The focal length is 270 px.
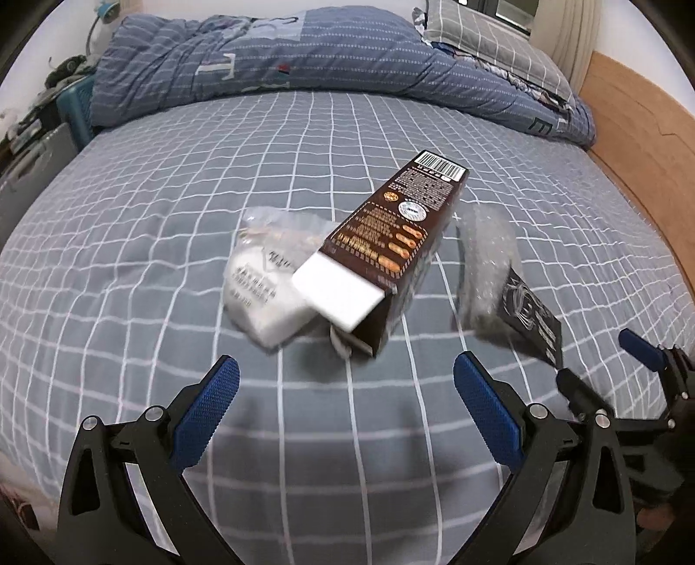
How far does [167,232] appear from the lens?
0.800 ft

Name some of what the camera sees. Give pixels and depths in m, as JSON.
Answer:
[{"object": "bed", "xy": [130, 244], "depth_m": 0.229}, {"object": "brown carton", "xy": [391, 244], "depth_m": 0.135}, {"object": "white packet", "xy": [265, 300], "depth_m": 0.176}]

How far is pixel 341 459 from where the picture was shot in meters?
0.143

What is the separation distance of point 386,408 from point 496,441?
107 millimetres

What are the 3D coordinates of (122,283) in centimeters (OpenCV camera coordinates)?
(-22.2, -0.2, 20.0)

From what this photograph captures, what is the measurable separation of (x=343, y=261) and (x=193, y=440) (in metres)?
0.098

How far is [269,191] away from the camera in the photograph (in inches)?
11.67

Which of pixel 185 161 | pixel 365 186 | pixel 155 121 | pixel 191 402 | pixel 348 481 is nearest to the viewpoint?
pixel 191 402

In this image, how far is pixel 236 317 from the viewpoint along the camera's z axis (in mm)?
183

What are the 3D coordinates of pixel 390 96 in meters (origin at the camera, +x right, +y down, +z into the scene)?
(0.138, -0.566, 0.649)

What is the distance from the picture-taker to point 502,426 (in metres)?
0.066

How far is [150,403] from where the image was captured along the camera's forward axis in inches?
5.48

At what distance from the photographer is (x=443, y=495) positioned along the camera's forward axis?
0.126 meters

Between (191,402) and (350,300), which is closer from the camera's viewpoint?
(191,402)

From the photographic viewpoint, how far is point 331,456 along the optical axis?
0.472 ft

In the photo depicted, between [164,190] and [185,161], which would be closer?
[164,190]

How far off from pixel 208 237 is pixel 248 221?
0.201 feet

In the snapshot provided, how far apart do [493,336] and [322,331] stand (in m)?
0.146
